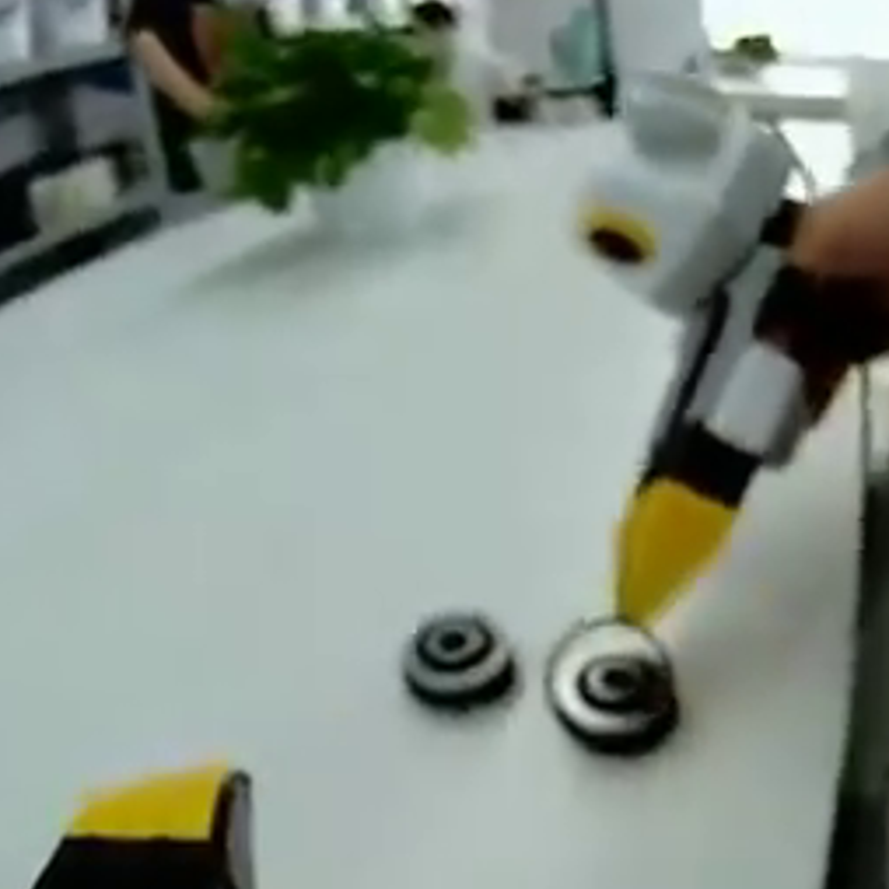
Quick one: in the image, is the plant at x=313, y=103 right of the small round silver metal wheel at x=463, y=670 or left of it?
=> Left
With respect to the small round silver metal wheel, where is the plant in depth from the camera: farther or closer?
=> Farther
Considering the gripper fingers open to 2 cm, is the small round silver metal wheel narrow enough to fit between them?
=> No
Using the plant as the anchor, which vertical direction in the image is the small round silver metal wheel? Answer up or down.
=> Down
